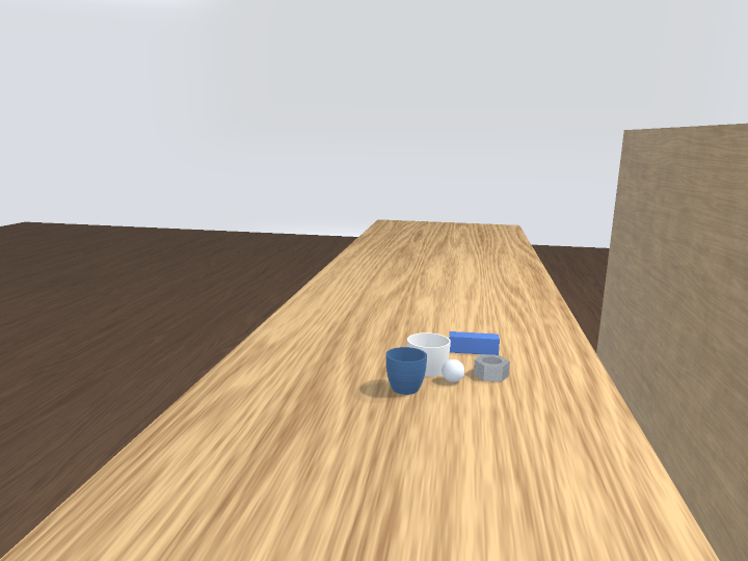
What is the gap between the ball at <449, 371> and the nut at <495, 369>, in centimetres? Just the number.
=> 2.2
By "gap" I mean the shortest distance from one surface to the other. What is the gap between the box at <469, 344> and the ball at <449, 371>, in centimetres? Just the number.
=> 8.1
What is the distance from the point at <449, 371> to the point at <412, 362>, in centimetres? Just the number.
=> 6.4
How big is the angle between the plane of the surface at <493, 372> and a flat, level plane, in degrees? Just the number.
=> 89
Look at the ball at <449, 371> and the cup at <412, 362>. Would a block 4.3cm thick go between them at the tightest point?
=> No.
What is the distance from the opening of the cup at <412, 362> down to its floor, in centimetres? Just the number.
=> 3.9
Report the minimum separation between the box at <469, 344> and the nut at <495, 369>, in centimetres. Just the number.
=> 5.0
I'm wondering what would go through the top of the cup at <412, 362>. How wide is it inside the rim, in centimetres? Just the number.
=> 4.3
